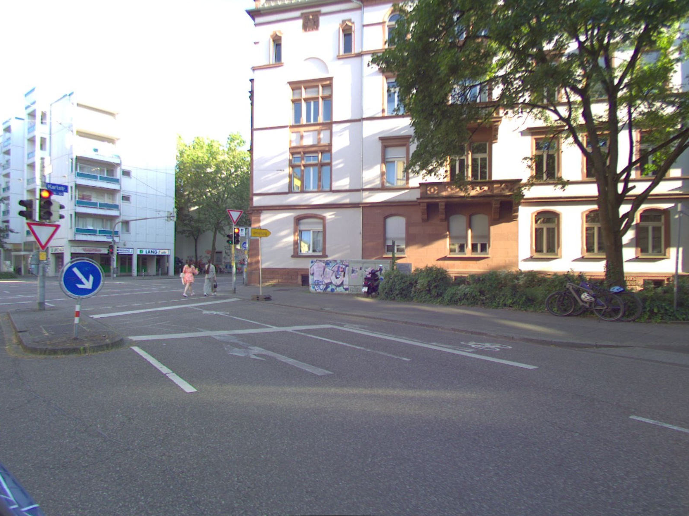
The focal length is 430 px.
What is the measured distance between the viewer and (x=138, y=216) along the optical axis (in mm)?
49002

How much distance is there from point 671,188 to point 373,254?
49.1ft

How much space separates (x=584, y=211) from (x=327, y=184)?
16.5 m

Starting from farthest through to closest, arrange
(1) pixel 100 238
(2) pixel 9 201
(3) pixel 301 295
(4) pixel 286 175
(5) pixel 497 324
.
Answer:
(2) pixel 9 201 → (1) pixel 100 238 → (4) pixel 286 175 → (3) pixel 301 295 → (5) pixel 497 324

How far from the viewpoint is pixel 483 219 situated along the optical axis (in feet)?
77.0

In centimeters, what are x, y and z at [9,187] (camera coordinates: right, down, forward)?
(-4373, -900, 5517)

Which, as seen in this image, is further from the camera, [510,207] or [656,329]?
[510,207]

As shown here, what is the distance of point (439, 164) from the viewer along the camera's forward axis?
19.4 m

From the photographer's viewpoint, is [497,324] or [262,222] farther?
[262,222]

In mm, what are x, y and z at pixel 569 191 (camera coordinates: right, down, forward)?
(11651, -3364, 22465)

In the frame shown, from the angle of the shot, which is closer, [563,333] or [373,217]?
[563,333]

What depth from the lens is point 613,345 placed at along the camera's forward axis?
27.6 feet

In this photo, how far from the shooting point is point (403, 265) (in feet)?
67.5

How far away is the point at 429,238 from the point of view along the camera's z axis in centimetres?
2397

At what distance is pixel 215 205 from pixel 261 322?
6014 centimetres

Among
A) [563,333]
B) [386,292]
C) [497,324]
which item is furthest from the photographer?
[386,292]

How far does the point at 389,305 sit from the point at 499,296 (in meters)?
3.97

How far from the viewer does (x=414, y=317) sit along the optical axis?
12.6 meters

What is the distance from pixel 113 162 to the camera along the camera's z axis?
45.4m

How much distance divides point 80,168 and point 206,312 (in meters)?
40.3

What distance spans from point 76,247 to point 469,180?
41013mm

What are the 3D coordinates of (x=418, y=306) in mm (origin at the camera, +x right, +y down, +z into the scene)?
(2650, 1699, 15464)

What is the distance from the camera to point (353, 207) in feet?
82.5
